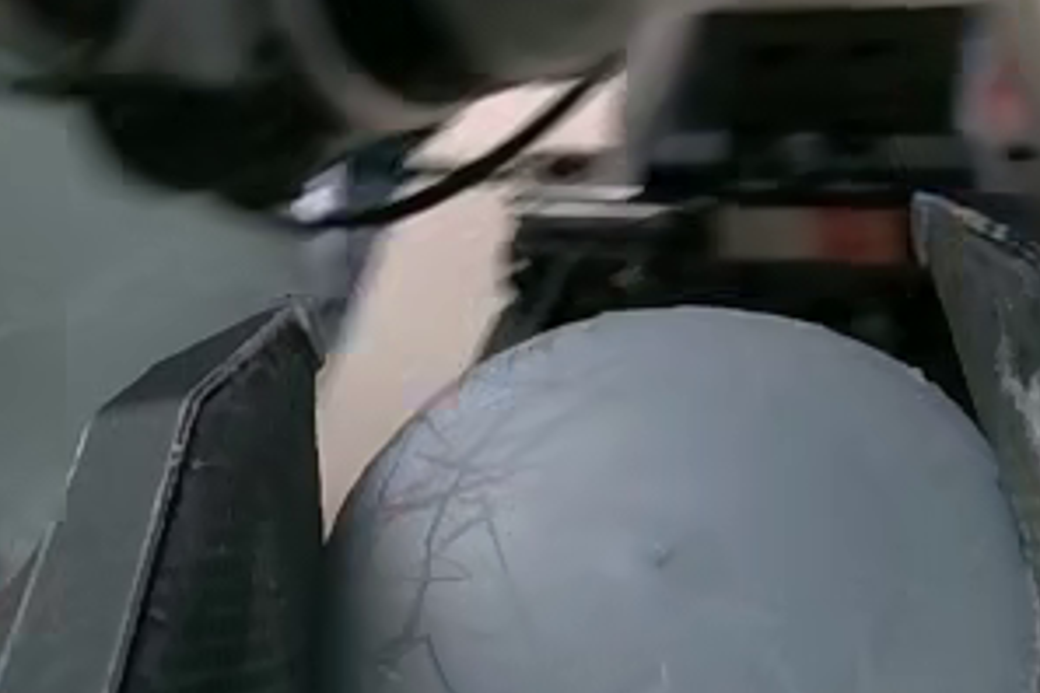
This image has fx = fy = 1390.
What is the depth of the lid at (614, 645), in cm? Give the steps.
Actual size ≈ 4.2 cm
Opposite edges: (325, 686), (1036, 586)
Size in pixels = sqrt((1036 - 325)^2 + (686 - 586)^2) = 718 px
Depth = focal length * actual size / size in pixels = 1390 * 4.2 / 718 = 8.1 cm
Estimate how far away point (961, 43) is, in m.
0.161
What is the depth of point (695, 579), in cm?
8.4
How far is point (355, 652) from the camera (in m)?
0.084
